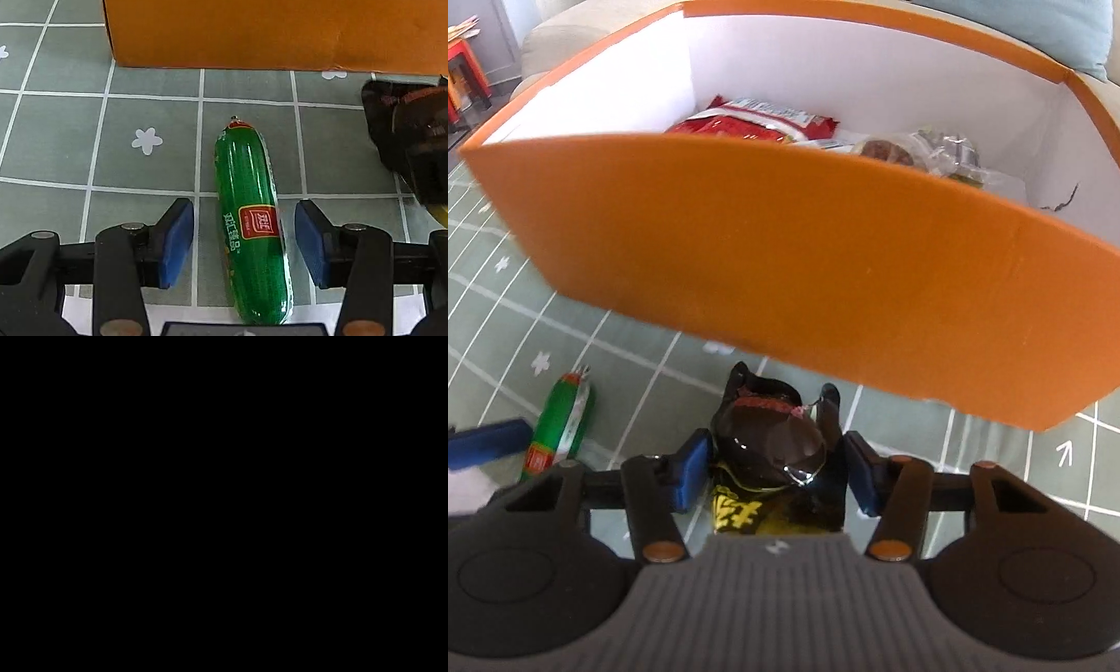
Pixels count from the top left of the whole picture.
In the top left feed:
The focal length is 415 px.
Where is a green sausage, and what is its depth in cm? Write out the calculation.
Pixel: (251, 230)
Edges: (221, 226), (278, 217)
Size in pixels = √((278 - 221)² + (226 - 217)²) = 58 px
Physical size ≈ 2.1 cm
Distance = focal length · physical size / size in pixels = 415 · 2.1 / 58 = 15.0 cm
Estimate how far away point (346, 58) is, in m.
0.21
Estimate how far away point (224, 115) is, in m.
0.20
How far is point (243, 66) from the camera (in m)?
0.21
